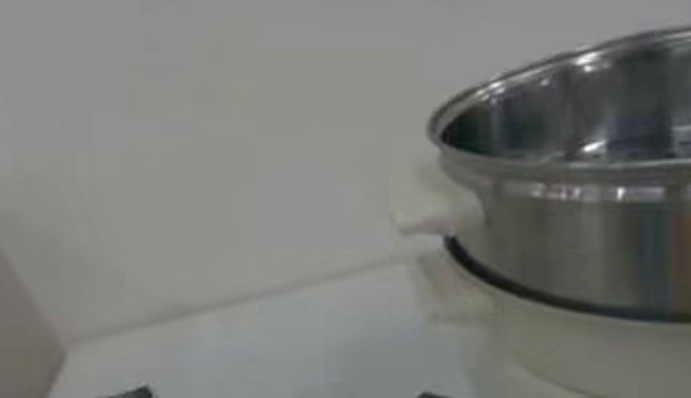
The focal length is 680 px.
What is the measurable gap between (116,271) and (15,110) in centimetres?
20.8

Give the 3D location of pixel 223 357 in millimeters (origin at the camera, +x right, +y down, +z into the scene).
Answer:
(-122, 159, 663)

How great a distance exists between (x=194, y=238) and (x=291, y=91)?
0.644 feet

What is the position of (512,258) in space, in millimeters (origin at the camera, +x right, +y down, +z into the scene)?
(86, 32, 367)

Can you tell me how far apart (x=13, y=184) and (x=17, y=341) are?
0.195m

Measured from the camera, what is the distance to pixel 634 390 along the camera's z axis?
0.353 meters

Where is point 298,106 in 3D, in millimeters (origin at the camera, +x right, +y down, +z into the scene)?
(-53, -98, 732)

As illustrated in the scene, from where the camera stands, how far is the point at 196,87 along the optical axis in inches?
28.09

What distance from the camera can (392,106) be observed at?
0.745 m

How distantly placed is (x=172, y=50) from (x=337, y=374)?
1.212 feet

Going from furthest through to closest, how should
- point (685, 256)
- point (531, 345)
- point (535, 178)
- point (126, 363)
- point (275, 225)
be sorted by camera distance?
point (275, 225)
point (126, 363)
point (531, 345)
point (535, 178)
point (685, 256)

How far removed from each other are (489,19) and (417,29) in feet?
0.244

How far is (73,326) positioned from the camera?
0.765m

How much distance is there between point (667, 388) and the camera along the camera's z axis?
0.343 meters

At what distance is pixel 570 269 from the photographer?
0.340m

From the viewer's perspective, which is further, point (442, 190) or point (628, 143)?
point (628, 143)

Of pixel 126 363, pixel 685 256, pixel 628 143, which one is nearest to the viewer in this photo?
pixel 685 256

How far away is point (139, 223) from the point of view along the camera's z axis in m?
0.743

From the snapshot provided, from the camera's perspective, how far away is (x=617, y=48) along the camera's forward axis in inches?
20.91

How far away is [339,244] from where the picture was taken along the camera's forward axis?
78.0 centimetres

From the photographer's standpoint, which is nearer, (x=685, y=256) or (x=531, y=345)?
(x=685, y=256)

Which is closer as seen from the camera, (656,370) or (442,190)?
(656,370)

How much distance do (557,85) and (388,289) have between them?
0.289 metres
